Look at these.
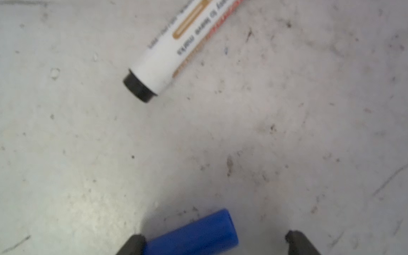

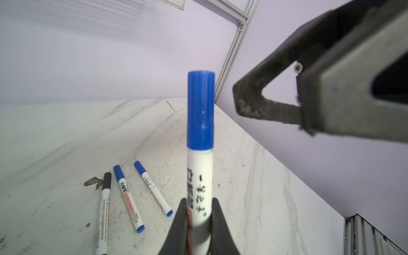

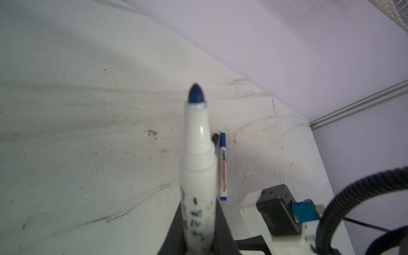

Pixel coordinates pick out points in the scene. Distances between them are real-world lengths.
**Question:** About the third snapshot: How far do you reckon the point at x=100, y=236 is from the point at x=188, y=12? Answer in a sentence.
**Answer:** The point at x=188, y=12 lies at a distance from the point at x=100, y=236 of about 46.6 cm.

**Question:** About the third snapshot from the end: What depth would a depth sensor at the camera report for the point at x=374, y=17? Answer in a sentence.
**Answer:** Looking through the camera, the point at x=374, y=17 is about 9.1 cm away.

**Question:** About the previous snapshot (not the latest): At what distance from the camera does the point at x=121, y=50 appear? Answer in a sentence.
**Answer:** Relative to the camera, the point at x=121, y=50 sits at a depth of 42.7 cm.

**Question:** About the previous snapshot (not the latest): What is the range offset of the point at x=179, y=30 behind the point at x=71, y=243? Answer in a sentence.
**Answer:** Subtracting the depth of the point at x=71, y=243 from that of the point at x=179, y=30 gives 28.7 cm.

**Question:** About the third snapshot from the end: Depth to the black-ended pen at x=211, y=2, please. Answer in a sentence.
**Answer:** The camera is separated from the black-ended pen at x=211, y=2 by 8.0 cm.

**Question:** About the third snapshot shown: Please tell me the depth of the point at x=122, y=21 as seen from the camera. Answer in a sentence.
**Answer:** Judging by eye, the point at x=122, y=21 is 33.4 cm from the camera.

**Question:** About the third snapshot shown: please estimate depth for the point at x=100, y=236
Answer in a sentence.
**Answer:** The distance between the camera and the point at x=100, y=236 comes out to 17.8 cm.

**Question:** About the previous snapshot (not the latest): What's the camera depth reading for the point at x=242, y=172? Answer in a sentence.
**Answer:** Judging by eye, the point at x=242, y=172 is 45.4 cm from the camera.

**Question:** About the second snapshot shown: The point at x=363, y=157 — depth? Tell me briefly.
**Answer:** The point at x=363, y=157 is at a depth of 46.3 cm.

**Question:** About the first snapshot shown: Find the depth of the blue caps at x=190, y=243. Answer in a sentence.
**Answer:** Measured from the camera, the blue caps at x=190, y=243 are 9.3 cm away.

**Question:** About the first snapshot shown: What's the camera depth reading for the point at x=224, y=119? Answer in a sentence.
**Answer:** The range from the camera to the point at x=224, y=119 is 9.7 cm.

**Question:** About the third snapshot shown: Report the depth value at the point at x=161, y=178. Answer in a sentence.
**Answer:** Along the camera's viewing axis, the point at x=161, y=178 is 24.1 cm out.

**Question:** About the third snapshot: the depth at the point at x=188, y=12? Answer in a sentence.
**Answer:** The point at x=188, y=12 appears at a camera distance of 38.0 cm.

